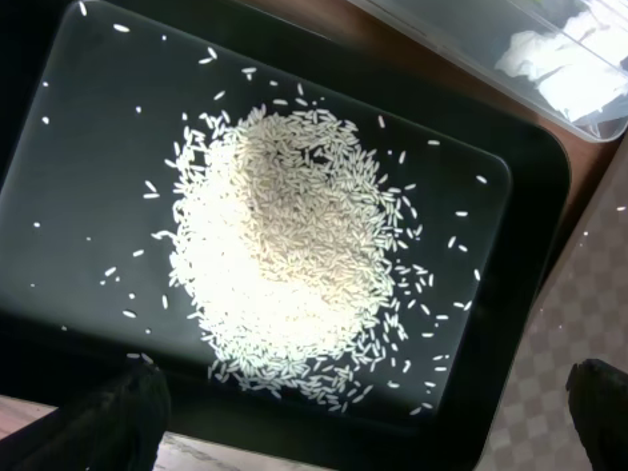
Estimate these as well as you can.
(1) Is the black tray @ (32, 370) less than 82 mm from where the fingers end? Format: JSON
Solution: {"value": false}
